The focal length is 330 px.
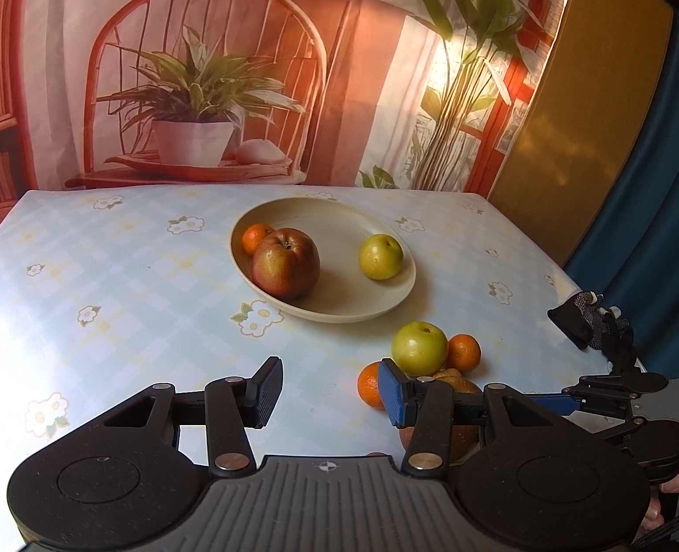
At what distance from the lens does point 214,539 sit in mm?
36

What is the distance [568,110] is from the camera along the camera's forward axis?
57.7cm

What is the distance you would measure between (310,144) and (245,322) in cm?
40.6

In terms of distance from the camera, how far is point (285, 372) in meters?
0.25

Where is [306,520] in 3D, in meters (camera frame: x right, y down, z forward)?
(-0.005, 0.040, 0.043)

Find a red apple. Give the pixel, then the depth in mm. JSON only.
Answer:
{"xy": [287, 268], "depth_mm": 262}

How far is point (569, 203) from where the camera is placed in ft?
2.32

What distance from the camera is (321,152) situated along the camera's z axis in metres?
0.59

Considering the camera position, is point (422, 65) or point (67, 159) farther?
point (422, 65)

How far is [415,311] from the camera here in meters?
0.34

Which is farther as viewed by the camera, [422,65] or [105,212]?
[422,65]

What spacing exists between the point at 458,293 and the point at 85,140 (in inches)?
24.71

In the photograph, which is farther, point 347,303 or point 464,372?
point 347,303

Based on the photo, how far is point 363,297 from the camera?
325mm

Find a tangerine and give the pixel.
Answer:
(255, 239)

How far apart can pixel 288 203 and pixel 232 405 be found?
13.04 inches

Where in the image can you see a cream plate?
[379, 306]

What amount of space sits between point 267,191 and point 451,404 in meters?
0.42

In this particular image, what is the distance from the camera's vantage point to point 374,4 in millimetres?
402

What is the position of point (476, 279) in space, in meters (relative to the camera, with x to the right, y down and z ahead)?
(0.179, 0.004, 0.405)

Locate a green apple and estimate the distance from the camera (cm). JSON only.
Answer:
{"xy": [379, 257], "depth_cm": 32.5}
